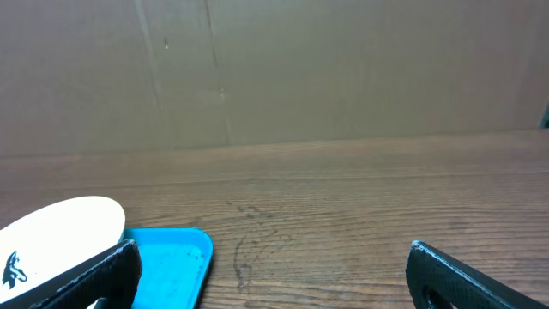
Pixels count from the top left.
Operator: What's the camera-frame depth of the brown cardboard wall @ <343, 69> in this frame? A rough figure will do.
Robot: Looks like 550 mm.
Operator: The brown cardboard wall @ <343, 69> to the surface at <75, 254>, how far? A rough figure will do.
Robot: It's about 527 mm.
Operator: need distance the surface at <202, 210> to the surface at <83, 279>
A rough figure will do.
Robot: About 371 mm.
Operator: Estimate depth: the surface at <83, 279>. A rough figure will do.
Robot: Its depth is about 68 mm.
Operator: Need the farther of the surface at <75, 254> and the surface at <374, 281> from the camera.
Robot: The farther one is the surface at <75, 254>.
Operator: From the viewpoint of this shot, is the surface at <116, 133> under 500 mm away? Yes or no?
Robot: No.
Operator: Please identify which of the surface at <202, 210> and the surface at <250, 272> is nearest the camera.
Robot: The surface at <250, 272>, I think.
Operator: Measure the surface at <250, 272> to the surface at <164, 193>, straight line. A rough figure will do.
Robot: About 246 mm, straight-line.
